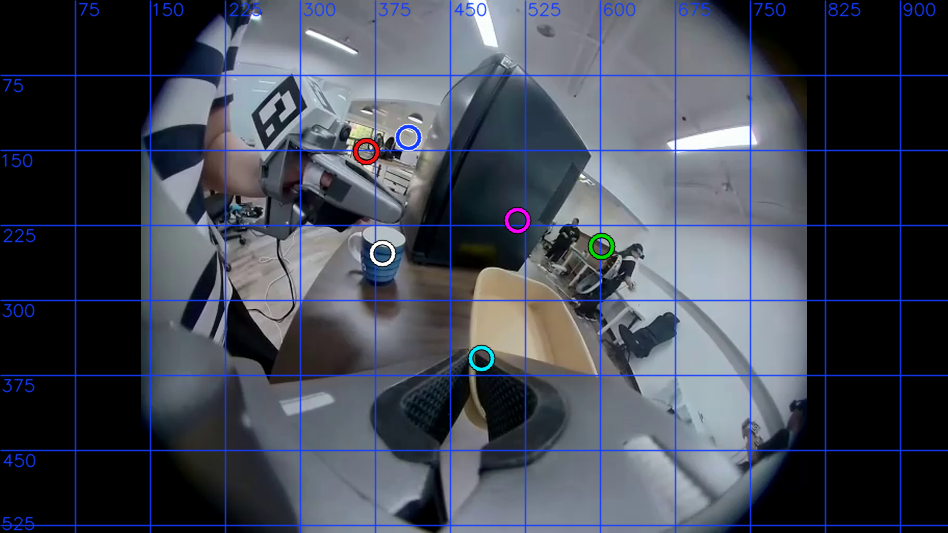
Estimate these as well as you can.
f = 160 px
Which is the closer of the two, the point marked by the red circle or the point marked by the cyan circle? The point marked by the cyan circle.
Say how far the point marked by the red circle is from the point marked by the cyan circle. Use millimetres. Around 3291 mm.
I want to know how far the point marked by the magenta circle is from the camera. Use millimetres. Around 429 mm.
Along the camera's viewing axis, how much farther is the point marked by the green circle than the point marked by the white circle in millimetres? Around 3467 mm.
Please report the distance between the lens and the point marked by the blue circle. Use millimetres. Around 3471 mm.
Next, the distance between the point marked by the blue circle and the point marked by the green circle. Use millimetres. Around 6193 mm.
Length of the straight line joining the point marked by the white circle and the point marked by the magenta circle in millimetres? Around 351 mm.
